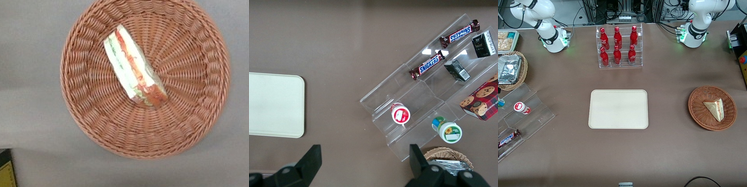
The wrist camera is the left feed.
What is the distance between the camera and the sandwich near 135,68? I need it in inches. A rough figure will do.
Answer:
21 in
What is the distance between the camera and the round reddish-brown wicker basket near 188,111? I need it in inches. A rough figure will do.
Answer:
26 in
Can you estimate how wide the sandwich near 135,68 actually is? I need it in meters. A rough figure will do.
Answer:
0.05 m
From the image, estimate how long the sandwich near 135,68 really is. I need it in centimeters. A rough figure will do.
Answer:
15 cm
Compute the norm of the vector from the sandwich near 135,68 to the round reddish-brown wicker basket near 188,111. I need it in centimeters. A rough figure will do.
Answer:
15 cm
